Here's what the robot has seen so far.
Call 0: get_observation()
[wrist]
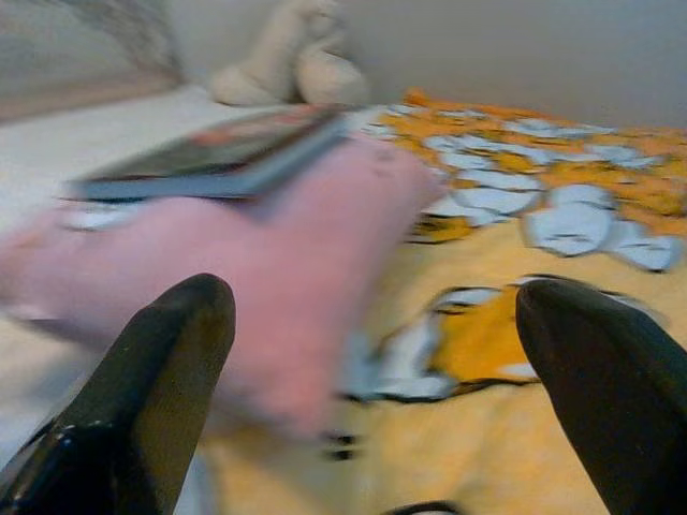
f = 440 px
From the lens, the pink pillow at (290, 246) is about 9.8 inches away.
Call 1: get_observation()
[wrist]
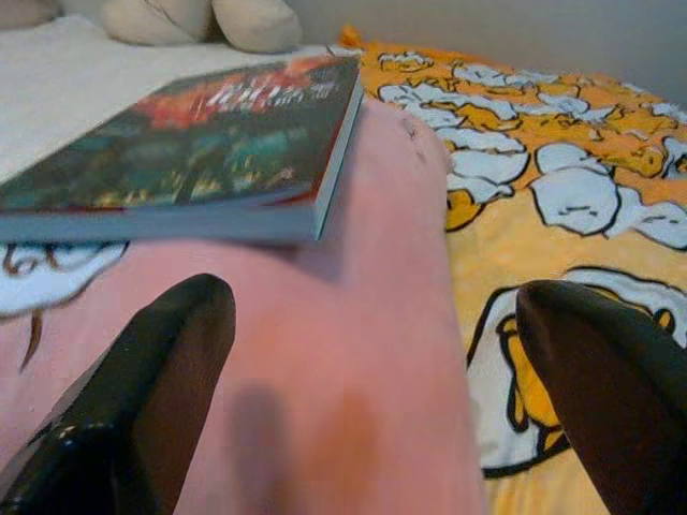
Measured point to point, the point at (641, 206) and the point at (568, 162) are 4.8 inches apart.
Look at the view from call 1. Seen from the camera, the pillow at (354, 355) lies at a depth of 5.9 inches.
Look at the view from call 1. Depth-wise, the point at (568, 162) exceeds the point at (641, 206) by 3.7 inches.
